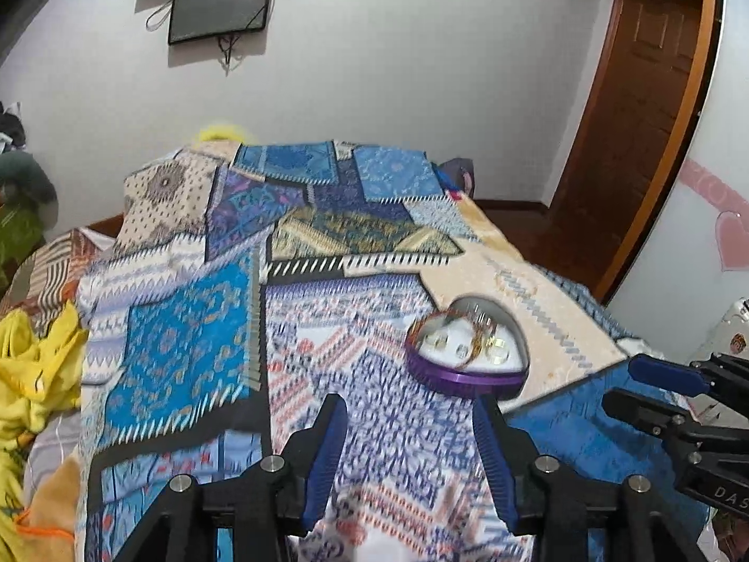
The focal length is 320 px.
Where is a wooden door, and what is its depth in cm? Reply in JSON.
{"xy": [636, 122], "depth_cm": 123.4}
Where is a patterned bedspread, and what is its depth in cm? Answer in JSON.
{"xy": [199, 318], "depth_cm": 27.2}
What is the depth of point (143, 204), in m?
0.41
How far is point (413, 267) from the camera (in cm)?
36.9
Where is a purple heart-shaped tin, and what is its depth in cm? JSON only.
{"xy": [465, 371], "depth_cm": 22.7}
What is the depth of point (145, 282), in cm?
36.6
